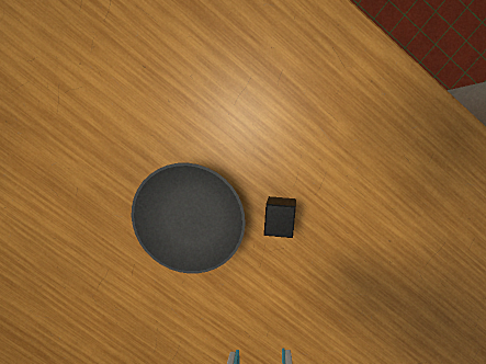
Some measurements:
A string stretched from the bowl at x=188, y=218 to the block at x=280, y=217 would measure 11.4 cm.
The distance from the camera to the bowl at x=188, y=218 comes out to 40.7 cm.
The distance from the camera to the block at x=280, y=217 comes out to 35.5 cm.
